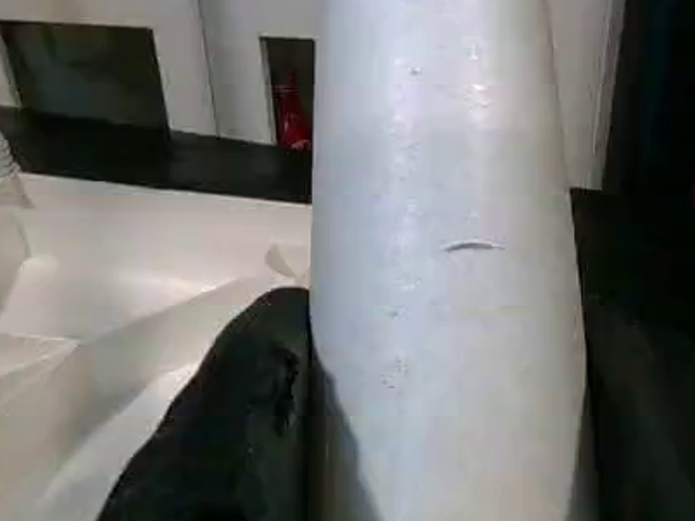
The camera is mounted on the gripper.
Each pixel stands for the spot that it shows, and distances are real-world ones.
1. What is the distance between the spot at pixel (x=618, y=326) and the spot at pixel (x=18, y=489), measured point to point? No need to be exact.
The distance of the spot at pixel (x=618, y=326) from the spot at pixel (x=18, y=489) is about 26 cm.
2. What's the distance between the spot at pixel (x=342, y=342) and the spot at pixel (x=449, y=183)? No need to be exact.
In the real scene, the spot at pixel (x=342, y=342) and the spot at pixel (x=449, y=183) are separated by 3 cm, point to point.
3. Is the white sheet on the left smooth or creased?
creased
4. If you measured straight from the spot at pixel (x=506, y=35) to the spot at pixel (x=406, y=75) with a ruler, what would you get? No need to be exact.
Taking depth into account, the spot at pixel (x=506, y=35) and the spot at pixel (x=406, y=75) are 2 cm apart.
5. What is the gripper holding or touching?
It seems to be holding a thick, pale, rounded object that looks like a daikon radish.
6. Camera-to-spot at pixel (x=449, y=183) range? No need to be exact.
The spot at pixel (x=449, y=183) sits 10 cm from the camera.
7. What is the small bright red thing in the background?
unclear, perhaps a red bottle
